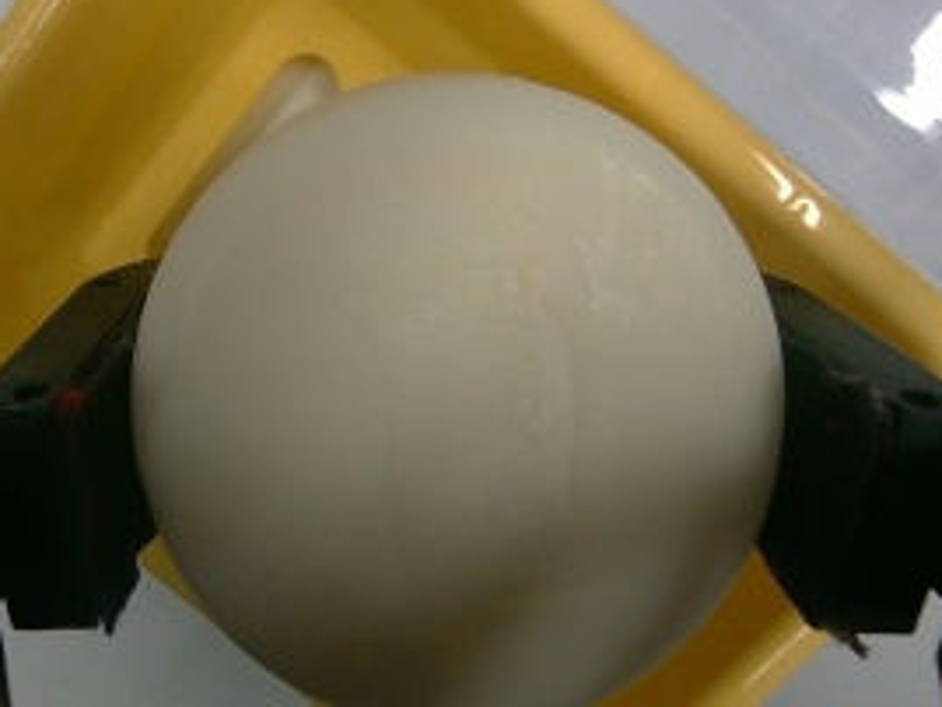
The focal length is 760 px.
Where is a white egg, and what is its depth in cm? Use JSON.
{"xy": [460, 379], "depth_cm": 6.9}
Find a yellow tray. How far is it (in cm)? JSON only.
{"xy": [120, 40], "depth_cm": 10.7}
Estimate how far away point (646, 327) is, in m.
0.071
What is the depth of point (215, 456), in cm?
7.5
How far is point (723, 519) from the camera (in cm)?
7.5
